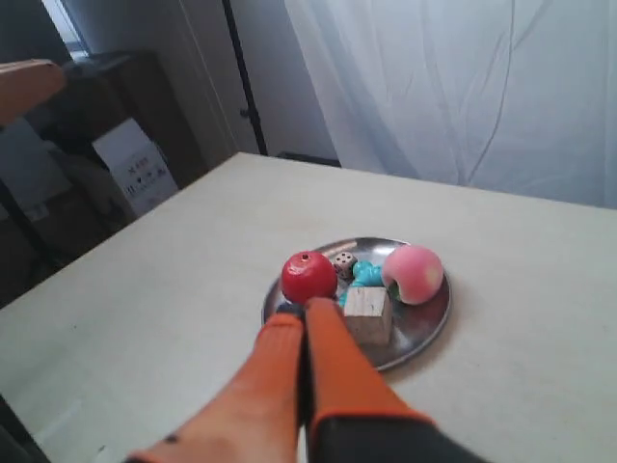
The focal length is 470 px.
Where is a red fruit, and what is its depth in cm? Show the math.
Position in the image: (308, 276)
Edges: (281, 282), (335, 270)
Apparent size = √((335 − 281)² + (282 − 270)²) = 55 px
Real size ≈ 7.9 cm
Depth = focal length × real size ÷ apparent size = 470 × 7.9 ÷ 55 = 67.5 cm
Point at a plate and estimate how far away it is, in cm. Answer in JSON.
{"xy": [424, 329], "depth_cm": 59.2}
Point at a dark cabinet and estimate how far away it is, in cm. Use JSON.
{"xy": [146, 107], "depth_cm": 192.7}
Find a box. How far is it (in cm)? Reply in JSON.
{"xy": [136, 169], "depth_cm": 182.3}
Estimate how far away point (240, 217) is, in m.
0.966
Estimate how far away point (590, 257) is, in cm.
63.1
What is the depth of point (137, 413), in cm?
61.2
